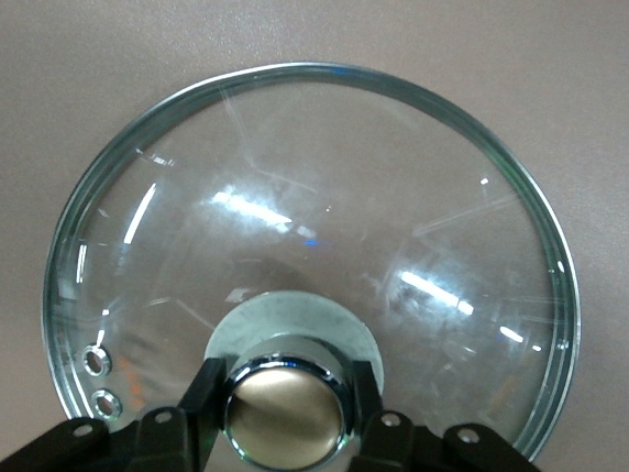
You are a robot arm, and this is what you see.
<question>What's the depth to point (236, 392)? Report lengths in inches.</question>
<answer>5 in</answer>
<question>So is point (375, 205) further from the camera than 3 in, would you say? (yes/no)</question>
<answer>yes</answer>
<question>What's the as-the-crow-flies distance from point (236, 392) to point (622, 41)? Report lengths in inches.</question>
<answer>8 in</answer>
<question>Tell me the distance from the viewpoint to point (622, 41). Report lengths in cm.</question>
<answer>17 cm</answer>
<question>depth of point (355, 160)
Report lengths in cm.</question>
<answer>18 cm</answer>
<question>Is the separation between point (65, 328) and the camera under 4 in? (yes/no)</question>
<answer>no</answer>
